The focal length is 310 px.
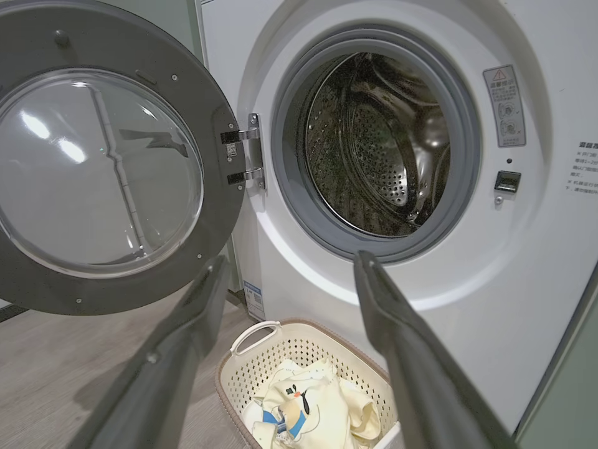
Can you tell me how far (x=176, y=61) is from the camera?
1.382 ft

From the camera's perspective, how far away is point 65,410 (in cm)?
61.8

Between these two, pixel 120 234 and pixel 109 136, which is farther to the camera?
pixel 120 234

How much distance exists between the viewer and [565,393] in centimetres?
35.9

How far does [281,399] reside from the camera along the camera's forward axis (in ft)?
1.69

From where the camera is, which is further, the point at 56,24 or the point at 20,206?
the point at 20,206

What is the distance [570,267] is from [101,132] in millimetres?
577

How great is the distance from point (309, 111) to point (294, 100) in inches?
2.45

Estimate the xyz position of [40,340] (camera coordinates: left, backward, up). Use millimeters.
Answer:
(729, -820, -329)

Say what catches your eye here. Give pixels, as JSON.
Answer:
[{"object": "dark drum", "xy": [381, 143]}]

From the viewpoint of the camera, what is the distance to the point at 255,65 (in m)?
0.49

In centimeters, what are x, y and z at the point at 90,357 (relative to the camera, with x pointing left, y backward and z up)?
(53.8, -75.8, -34.1)

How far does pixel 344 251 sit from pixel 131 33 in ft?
1.45

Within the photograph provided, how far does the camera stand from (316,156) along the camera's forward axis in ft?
2.04

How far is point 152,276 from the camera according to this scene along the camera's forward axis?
0.52m

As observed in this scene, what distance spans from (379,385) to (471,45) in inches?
19.25

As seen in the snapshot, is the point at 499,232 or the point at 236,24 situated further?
the point at 236,24

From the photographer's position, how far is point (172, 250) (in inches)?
20.41
